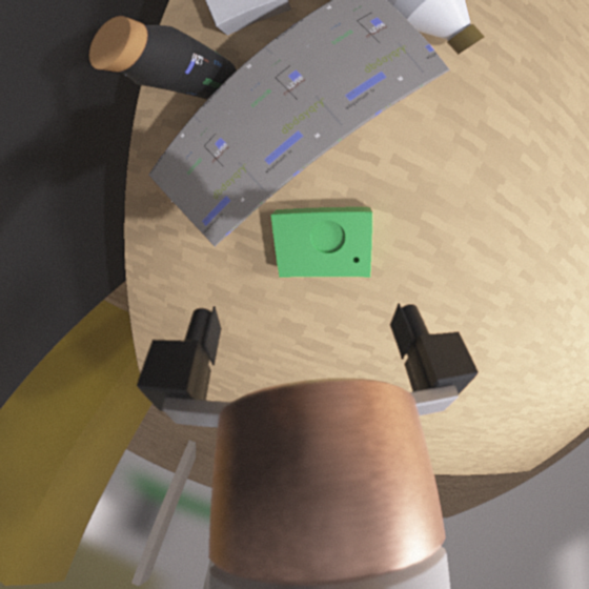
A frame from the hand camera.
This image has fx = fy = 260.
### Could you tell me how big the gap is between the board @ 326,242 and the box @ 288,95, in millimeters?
12

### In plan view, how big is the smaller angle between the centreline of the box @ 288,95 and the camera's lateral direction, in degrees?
41

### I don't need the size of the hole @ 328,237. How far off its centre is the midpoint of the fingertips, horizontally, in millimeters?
5

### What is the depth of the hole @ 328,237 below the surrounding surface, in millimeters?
4

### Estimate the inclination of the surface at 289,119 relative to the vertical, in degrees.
90

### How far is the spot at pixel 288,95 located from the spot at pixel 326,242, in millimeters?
125

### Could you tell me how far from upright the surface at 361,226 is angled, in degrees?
90

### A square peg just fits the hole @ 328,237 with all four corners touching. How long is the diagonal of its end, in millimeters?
30

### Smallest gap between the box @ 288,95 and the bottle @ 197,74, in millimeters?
17

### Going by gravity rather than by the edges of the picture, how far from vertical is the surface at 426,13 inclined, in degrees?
30

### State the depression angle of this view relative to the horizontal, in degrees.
57

